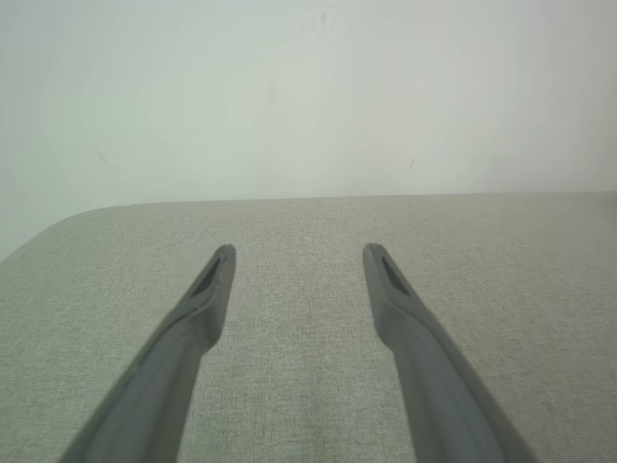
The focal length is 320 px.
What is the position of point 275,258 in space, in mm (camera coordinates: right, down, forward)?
(-33, 27, 311)

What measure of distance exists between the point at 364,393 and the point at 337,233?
0.190 meters

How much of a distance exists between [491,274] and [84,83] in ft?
2.187

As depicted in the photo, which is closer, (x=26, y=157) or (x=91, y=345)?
(x=91, y=345)

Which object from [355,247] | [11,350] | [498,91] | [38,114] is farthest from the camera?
[498,91]

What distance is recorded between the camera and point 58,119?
1.755 feet

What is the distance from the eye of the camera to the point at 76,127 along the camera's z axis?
545mm

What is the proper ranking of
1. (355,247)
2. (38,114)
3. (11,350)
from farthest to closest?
(38,114)
(355,247)
(11,350)

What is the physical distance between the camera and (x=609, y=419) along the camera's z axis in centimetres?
18.6

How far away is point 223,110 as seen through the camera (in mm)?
563

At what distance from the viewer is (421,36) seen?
54.3cm

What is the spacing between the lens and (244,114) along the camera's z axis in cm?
56.9

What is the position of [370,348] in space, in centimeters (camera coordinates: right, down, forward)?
(4.5, 8.5, 22.3)

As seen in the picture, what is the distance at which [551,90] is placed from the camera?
60.4 centimetres

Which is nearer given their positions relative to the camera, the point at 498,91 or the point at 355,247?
the point at 355,247

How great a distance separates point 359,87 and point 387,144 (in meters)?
0.121

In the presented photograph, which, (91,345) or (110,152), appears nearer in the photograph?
(91,345)

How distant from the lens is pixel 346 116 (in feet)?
1.939

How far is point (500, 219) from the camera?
408mm

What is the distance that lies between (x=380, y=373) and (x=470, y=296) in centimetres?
11.6

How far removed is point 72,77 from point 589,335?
0.758m

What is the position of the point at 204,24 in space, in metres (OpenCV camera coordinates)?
(-0.168, -0.334, 0.502)
